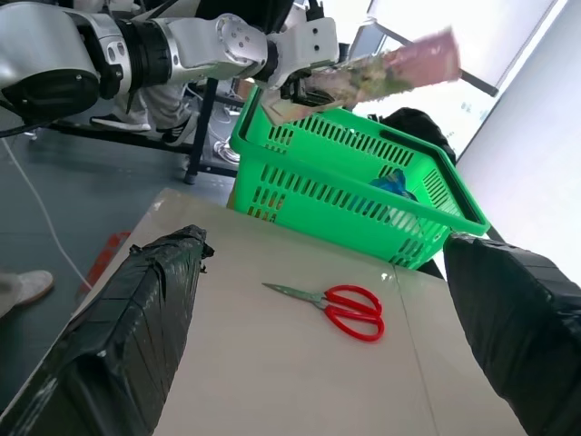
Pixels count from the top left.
Query: How far away does the green basket seen at column 363, row 195 sit from the point where this was shot in cm? Just the number.
Result: 48
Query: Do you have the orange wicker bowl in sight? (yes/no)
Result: No.
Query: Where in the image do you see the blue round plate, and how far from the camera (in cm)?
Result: Not in view.
Query: quick q: the spot at pixel column 26, row 69 under 50 centimeters from the cam? (yes/no)
Result: Yes.
